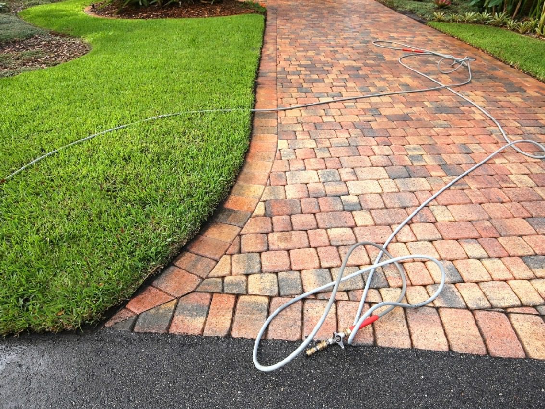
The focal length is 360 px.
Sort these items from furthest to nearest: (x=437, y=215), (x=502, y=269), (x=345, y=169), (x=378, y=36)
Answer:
(x=378, y=36), (x=345, y=169), (x=437, y=215), (x=502, y=269)

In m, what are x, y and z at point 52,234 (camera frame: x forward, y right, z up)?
(2.25, -1.35, -0.18)

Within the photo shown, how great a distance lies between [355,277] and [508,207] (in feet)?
4.52

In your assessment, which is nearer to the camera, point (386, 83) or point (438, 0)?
point (386, 83)

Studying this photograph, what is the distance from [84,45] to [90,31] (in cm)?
73

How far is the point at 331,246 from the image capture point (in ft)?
7.40

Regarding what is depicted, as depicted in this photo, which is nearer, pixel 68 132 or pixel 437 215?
pixel 437 215

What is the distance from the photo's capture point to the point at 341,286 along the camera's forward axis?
2.00 m

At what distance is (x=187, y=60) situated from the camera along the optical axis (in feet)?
16.7

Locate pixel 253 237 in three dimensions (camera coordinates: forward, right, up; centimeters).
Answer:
(234, -12, -22)

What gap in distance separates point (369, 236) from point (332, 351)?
87 cm

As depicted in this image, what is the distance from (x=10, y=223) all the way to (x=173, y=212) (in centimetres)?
101

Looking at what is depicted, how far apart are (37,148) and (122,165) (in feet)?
2.79

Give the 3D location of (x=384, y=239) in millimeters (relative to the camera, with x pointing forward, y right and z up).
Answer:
(2307, 730, -224)

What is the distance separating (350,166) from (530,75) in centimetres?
377

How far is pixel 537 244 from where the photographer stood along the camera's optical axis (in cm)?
223

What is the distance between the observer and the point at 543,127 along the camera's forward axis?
140 inches

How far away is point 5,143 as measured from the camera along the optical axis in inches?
125

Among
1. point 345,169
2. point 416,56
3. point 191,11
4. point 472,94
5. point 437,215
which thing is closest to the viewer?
point 437,215

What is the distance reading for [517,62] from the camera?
521cm

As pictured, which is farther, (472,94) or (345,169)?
(472,94)

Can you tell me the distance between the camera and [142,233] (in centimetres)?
226

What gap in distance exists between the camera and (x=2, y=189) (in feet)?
8.76
